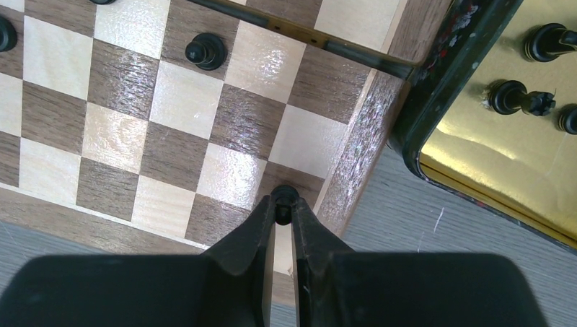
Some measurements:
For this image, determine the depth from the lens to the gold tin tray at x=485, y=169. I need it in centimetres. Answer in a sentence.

Looking through the camera, the gold tin tray at x=485, y=169 is about 17.7 centimetres away.

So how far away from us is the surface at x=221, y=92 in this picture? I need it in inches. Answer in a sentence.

The surface at x=221, y=92 appears at a camera distance of 5.8 inches.

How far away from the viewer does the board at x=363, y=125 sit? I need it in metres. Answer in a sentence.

Looking through the camera, the board at x=363, y=125 is about 0.150 metres away.

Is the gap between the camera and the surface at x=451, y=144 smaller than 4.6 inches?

no

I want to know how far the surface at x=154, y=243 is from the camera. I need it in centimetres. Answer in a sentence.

The estimated depth of the surface at x=154, y=243 from the camera is 17.5 centimetres.

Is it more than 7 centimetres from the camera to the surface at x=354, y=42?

yes

